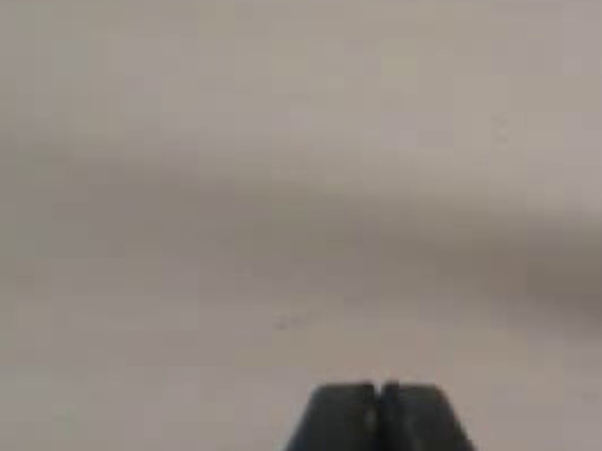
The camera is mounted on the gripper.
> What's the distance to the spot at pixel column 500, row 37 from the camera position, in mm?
541 millimetres.
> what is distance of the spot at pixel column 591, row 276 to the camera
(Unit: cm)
About 40.3 centimetres.
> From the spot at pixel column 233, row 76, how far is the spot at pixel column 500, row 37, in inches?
Around 5.4 inches.
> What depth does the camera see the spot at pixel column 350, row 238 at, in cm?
Roughly 41.3 centimetres from the viewpoint.
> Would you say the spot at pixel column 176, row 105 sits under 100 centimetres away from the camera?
Yes.
